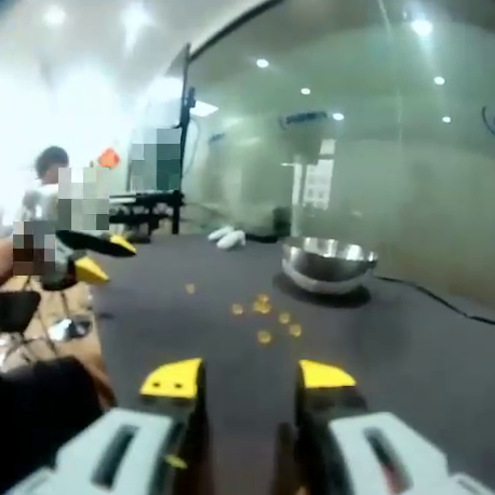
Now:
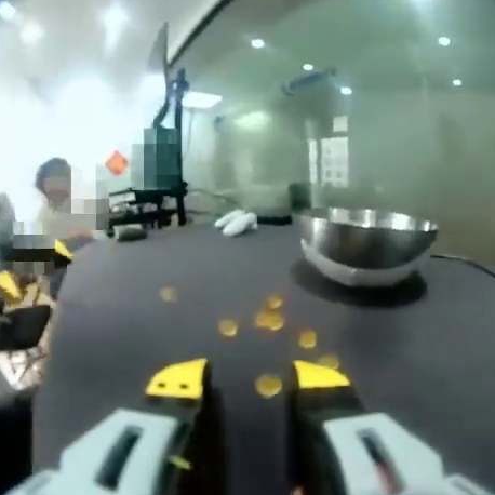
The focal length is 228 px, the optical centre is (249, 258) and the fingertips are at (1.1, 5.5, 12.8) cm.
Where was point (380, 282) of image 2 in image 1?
[331, 291]
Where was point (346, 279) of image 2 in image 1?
[310, 287]
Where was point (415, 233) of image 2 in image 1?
[360, 262]
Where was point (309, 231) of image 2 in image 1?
[288, 254]
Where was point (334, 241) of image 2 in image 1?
[304, 263]
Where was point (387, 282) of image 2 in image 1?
[336, 291]
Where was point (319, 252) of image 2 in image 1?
[293, 268]
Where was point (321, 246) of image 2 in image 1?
[295, 265]
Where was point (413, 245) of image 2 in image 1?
[356, 269]
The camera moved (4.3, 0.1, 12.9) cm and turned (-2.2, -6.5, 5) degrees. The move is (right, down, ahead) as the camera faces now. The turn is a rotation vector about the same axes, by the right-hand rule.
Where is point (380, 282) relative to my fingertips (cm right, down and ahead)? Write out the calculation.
In image 1: (331, 291)
Lens distortion: too large to triangulate
Depth by eye ≈ 22.0 cm
Right of the camera ≈ 14.5 cm
Down from the camera ≈ 2.6 cm
Offset = (right, down, depth) − fingertips = (14.5, 2.6, 22.0) − (1.1, 5.5, 12.8) = (13.4, -2.9, 9.2) cm
Between the fingers? no
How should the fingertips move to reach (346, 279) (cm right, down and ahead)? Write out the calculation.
In image 1: (310, 287)
Lens distortion: small
Corrected for the turn = (310, 287) rotated by (2.2, 6.5, -5) degrees = (340, 272)
Disparity in y = 272 − 279 = -7 px, too small to triangulate
Depth by eye ≈ 23.7 cm
Right of the camera ≈ 10.8 cm
Down from the camera ≈ 2.3 cm
Offset = (right, down, depth) − fingertips = (10.8, 2.3, 23.7) − (1.1, 5.5, 12.8) = (9.7, -3.2, 10.9) cm
Between the fingers? no
